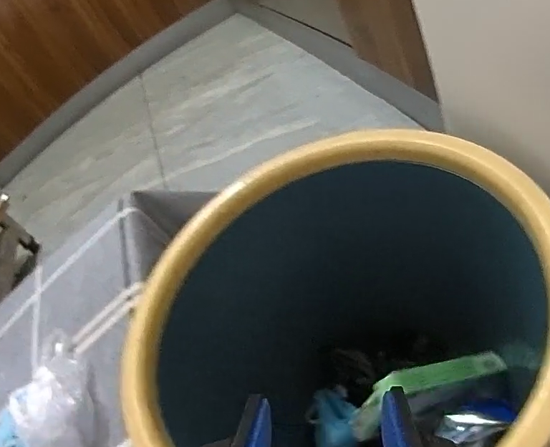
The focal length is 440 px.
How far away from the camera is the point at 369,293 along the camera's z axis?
14.35 inches

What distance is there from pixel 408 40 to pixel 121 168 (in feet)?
2.672

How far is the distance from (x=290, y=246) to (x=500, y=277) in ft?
0.502

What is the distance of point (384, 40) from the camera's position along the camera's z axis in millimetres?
581

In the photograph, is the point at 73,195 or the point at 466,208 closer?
the point at 466,208

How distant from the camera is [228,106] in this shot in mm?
1039

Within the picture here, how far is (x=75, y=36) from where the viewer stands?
1.439 m

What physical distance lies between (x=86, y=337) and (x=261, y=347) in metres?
0.151

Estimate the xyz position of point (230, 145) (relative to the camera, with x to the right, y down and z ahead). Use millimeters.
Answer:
(-92, -163, 902)

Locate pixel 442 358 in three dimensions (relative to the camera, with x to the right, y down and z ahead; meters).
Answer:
(0.160, 0.127, 0.389)

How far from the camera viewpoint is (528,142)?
220mm

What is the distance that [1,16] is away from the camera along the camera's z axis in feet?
4.168

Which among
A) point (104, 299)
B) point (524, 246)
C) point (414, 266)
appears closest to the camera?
point (524, 246)

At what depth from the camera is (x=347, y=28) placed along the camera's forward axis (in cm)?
68.7

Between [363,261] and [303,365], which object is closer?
[363,261]

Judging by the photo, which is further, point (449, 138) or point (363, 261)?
point (363, 261)

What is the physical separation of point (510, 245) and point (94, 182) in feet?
3.630

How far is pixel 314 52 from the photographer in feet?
3.294

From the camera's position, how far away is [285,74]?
3.357 feet

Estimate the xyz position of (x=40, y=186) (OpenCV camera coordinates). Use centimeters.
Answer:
(-80.5, -15.4, 136.8)

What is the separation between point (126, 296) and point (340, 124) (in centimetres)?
55.0

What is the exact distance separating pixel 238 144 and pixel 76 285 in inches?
21.62

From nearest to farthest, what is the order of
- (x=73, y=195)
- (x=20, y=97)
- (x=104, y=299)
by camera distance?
(x=104, y=299) → (x=73, y=195) → (x=20, y=97)
